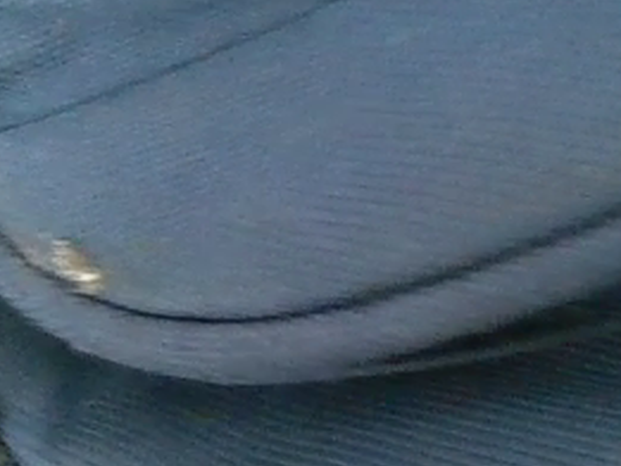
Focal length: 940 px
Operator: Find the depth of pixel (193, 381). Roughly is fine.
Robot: 3 in.
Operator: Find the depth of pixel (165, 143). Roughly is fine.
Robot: 3 in.
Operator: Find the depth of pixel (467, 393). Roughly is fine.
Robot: 3 in.
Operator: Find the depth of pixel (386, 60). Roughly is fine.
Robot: 3 in.
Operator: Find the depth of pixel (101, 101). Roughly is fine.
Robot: 3 in.
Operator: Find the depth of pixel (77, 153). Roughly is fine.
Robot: 3 in.
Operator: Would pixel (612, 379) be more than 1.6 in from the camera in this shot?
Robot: Yes.
